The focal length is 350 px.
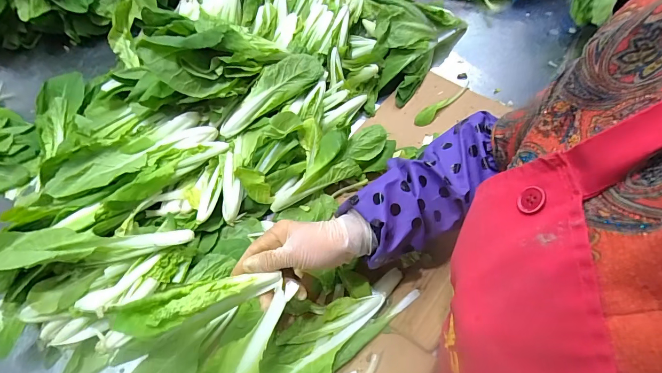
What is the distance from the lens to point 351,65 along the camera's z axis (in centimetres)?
59.9

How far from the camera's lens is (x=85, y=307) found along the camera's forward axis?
381 millimetres

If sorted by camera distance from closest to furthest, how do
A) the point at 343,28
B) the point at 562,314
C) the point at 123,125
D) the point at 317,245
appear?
the point at 562,314, the point at 317,245, the point at 123,125, the point at 343,28

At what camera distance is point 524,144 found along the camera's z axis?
25.9cm

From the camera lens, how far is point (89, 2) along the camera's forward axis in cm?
62.3

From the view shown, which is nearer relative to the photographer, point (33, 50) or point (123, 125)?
point (123, 125)

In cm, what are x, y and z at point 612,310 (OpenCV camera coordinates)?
(14.5, 6.4, 18.3)

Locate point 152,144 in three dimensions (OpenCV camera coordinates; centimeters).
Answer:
(-23.9, -5.7, 47.4)

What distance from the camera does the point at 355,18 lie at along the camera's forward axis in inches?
26.41

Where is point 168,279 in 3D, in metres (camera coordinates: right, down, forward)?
(-0.183, 0.105, 0.401)

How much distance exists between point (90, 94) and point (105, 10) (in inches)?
7.67

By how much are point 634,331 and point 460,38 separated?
65.1 cm

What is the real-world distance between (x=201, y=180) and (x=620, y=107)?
16.97 inches

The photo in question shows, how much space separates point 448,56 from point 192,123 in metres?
0.48

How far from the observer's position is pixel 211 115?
1.624 feet

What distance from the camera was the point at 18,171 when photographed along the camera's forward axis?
536mm

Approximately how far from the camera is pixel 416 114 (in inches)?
23.57

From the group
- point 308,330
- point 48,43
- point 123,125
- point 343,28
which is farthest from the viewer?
point 48,43

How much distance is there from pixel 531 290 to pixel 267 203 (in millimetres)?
353

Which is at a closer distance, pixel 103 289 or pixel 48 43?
pixel 103 289

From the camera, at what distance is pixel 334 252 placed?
1.211 feet

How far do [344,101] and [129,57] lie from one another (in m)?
0.34

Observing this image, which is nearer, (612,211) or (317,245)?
(612,211)
